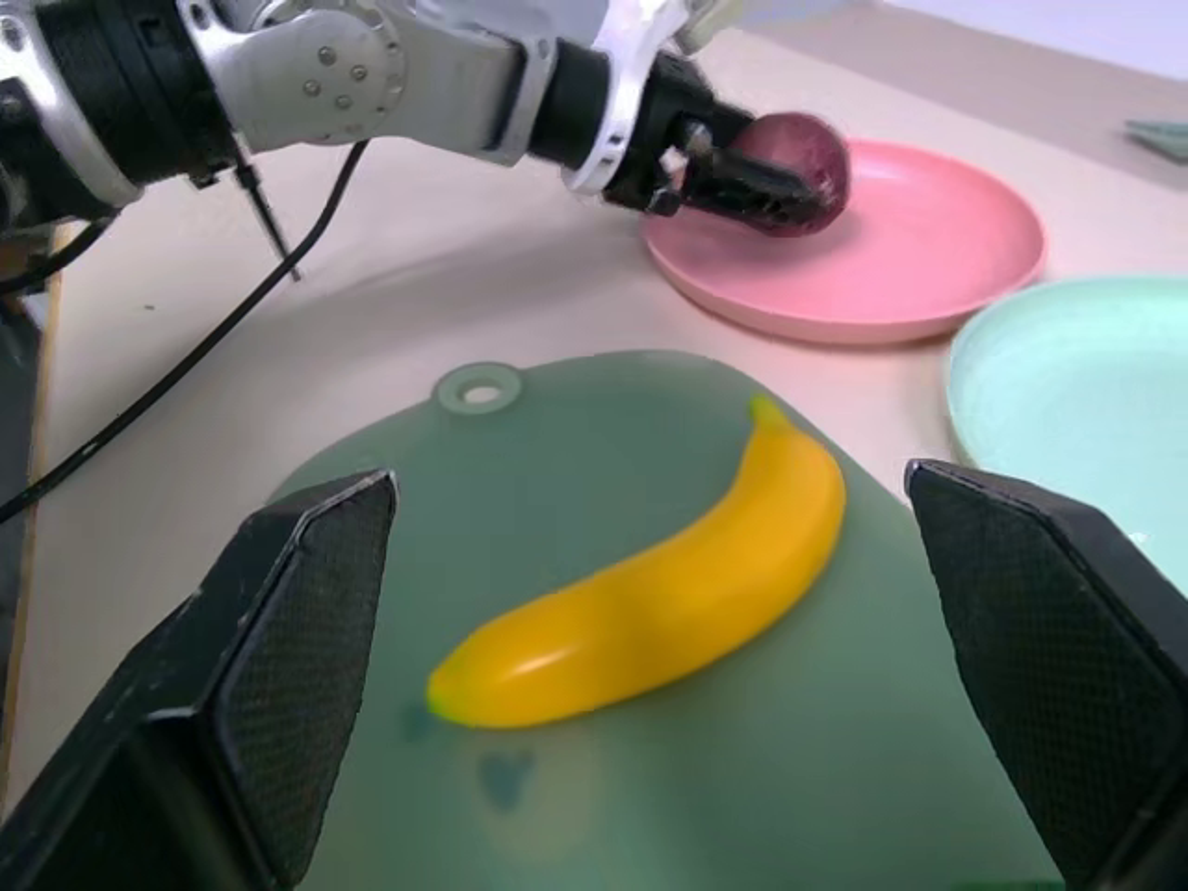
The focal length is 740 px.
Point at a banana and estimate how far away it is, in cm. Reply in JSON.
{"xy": [654, 617], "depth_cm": 18.7}
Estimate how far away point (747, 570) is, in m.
0.197
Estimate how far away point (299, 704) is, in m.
0.068
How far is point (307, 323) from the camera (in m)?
0.354
